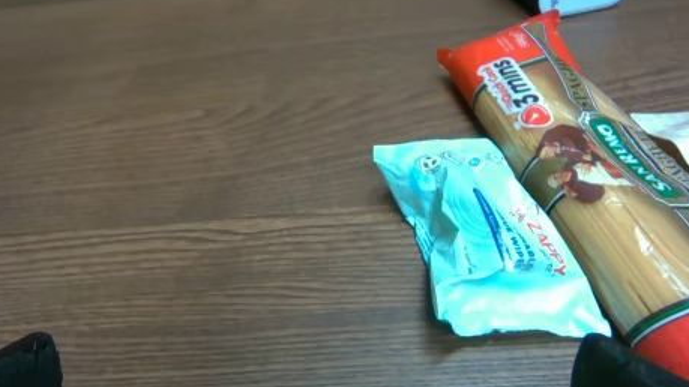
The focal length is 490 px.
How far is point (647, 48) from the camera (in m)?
0.40
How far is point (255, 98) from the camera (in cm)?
40.5
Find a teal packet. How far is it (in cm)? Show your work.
Pixel: (509, 282)
Edges: (429, 265), (549, 218)
Span in the image = sqrt((549 - 429)**2 + (265 - 218)**2) = 129 px
Physical span ~ 6.7 cm
Depth = focal length * physical span / span in the image = 490 * 6.7 / 129 = 25.4 cm
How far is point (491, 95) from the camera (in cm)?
32.9
